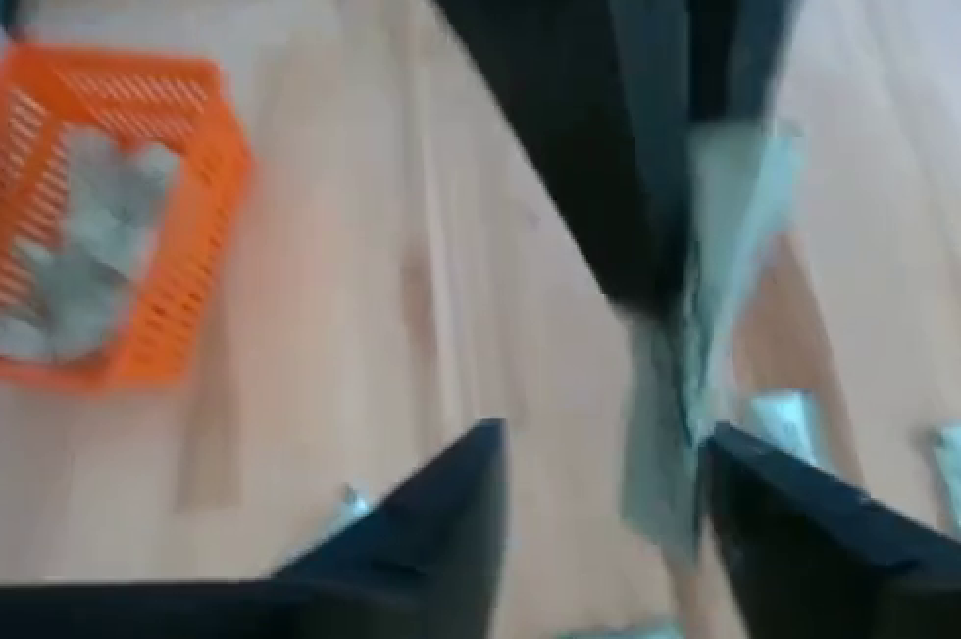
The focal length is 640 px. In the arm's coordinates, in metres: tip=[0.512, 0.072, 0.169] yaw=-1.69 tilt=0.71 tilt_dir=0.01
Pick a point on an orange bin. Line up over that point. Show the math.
Orange bin: at (146, 97)
Going straight down, the gripper lands at: (621, 513)
Offset right in the image ≈ -0.218 m
Offset up in the image ≈ 0.188 m
Image right, in the arm's axes = (cos(yaw), sin(yaw)) = (cos(-1.69), sin(-1.69)) = (-0.119, -0.993)
Image up, in the arm's axes = (-sin(yaw), cos(yaw)) = (0.993, -0.119)
Move = offset right × image right + offset up × image up = -0.218 × (-0.119, -0.993) + 0.188 × (0.993, -0.119) = (0.213, 0.194) m
New position = tip + move = (0.512, 0.072) + (0.213, 0.194) = (0.725, 0.266) m
Length of the move = √(0.213² + 0.194²) = 0.288 m
Lined up before the move (within 0.02 m)? 0.288 ≥ 0.02, so no
